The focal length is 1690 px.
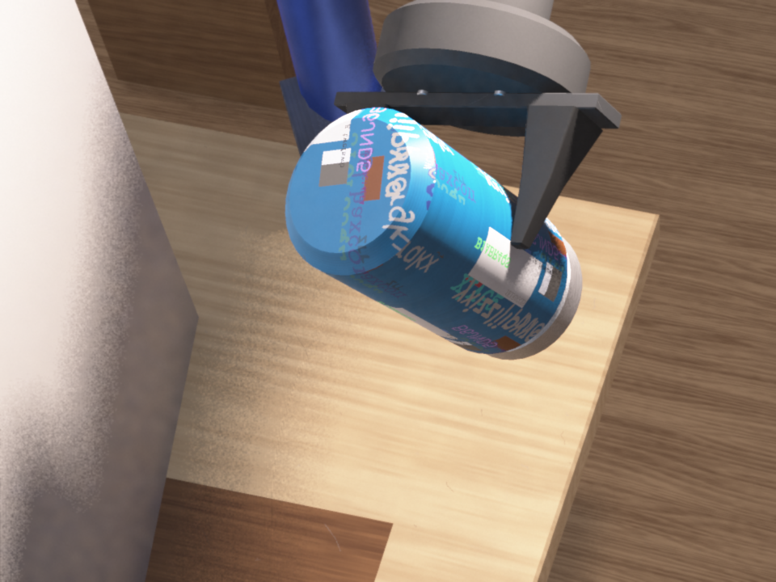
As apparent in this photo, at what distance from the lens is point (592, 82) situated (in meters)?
2.412

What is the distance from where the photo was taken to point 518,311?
630mm

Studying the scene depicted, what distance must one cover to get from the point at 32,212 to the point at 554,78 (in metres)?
0.303

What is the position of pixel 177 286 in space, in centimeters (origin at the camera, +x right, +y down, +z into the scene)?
(-12.9, -0.3, 103.8)

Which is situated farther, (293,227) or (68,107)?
(68,107)

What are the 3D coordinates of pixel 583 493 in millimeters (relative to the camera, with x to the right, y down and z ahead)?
(234, 243, 2027)

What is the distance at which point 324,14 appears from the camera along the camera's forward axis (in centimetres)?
92.4

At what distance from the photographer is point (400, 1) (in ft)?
8.404

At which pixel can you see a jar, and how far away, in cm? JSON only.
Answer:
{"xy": [428, 237], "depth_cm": 57.0}

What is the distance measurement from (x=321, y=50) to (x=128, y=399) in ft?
0.732

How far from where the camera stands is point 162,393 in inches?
39.68

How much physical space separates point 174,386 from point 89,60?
23.5 cm

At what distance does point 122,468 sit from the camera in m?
0.937

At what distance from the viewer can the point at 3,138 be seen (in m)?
0.770

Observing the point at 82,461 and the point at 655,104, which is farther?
the point at 655,104

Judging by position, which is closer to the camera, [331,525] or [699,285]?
[331,525]

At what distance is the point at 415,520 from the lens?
0.977 m

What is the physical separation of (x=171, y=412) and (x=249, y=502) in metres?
0.077
